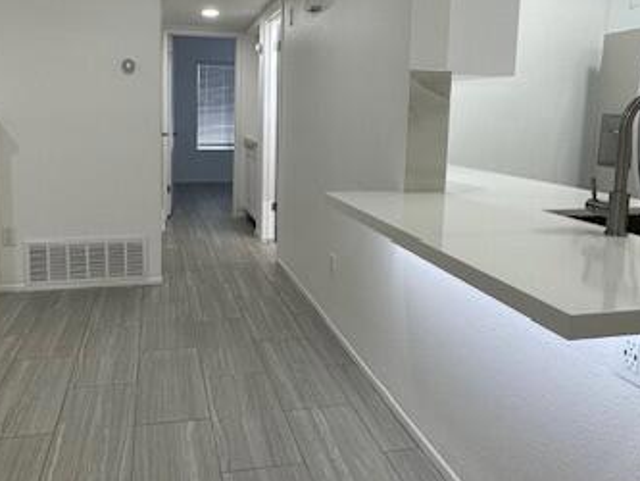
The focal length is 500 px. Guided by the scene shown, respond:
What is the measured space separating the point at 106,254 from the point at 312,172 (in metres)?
1.53

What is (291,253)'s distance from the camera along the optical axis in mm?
3677

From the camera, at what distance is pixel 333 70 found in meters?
2.63

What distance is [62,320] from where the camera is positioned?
2814mm

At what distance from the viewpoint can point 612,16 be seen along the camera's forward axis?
328 cm

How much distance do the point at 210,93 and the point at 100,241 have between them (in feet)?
15.5

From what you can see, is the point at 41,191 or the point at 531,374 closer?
the point at 531,374

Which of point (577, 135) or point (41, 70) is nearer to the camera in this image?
point (41, 70)

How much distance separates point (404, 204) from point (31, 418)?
1.68 metres

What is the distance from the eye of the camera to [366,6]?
2.19 m

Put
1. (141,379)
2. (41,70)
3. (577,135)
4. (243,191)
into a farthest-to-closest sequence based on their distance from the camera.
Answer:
(243,191), (577,135), (41,70), (141,379)

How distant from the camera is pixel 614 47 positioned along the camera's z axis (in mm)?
3097

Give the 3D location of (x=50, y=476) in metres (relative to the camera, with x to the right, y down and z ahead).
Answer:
(-0.92, 0.78, 1.72)

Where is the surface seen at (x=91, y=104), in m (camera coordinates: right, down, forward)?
(-1.54, -0.91, 3.05)

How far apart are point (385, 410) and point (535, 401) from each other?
0.84 metres

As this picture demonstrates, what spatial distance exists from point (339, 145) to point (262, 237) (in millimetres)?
2273

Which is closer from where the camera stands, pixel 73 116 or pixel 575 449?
pixel 575 449

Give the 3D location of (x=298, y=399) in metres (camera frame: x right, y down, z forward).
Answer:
(-0.12, 0.66, 2.29)

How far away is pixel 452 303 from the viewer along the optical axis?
6.12 ft

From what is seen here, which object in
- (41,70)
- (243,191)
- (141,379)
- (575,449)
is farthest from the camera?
(243,191)

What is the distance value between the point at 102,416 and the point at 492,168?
2.60m

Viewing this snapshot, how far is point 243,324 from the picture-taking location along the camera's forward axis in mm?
2935

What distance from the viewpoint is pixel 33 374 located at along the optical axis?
227 centimetres
